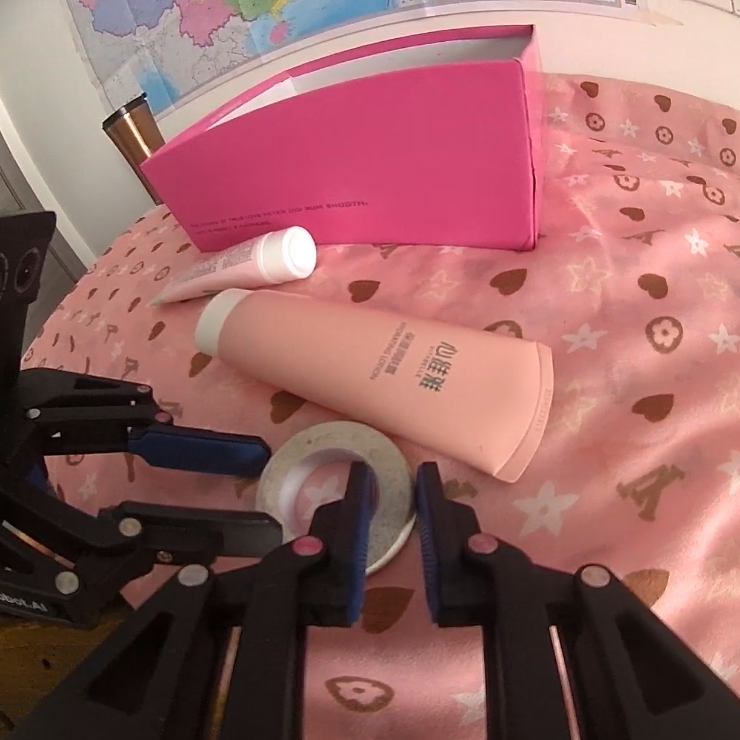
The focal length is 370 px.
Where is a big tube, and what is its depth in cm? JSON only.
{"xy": [383, 388], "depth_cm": 13.5}
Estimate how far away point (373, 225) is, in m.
0.213
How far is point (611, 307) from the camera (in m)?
0.149
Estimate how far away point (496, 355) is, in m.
0.137
